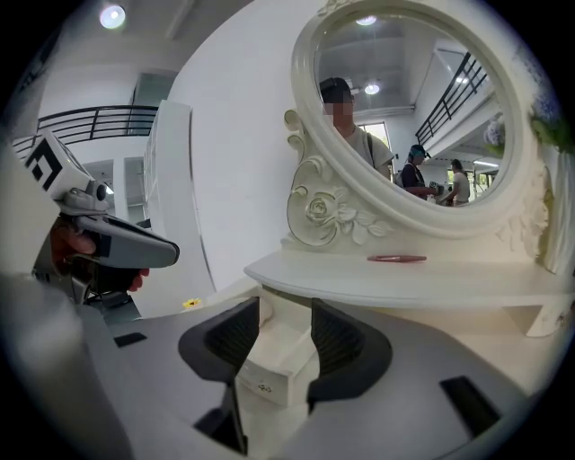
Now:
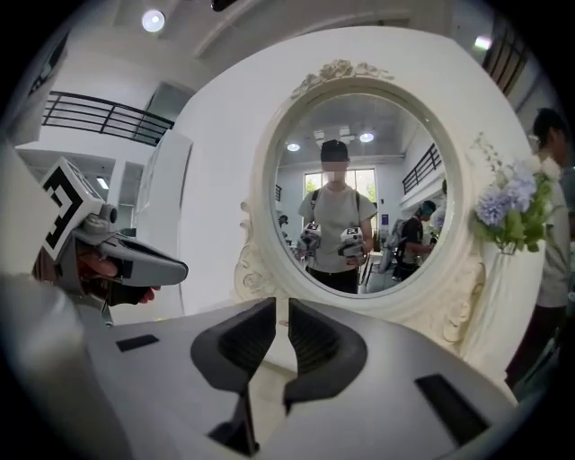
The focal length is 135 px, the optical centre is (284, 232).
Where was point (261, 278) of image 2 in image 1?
[334, 202]
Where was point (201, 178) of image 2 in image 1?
[211, 135]
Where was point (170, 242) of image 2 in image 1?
[187, 218]
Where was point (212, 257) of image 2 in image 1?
[241, 215]
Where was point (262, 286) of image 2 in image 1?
[336, 214]
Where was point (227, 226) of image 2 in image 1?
[257, 171]
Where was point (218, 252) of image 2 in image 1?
[249, 207]
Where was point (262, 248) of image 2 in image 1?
[332, 158]
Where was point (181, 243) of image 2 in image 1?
[199, 217]
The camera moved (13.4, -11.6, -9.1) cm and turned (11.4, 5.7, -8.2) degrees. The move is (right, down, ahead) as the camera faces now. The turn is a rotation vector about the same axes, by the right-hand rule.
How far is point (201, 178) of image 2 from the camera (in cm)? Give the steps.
Same point in image 1: (211, 135)
Lens distortion: too large to triangulate
Estimated depth ≈ 75.3 cm
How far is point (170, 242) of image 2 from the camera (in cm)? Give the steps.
Same point in image 1: (187, 218)
Lens distortion: too large to triangulate
Estimated depth ≈ 88.2 cm
